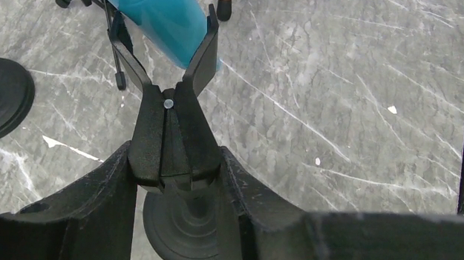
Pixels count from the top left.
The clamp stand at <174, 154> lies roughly 3.0 centimetres from the fingertips.
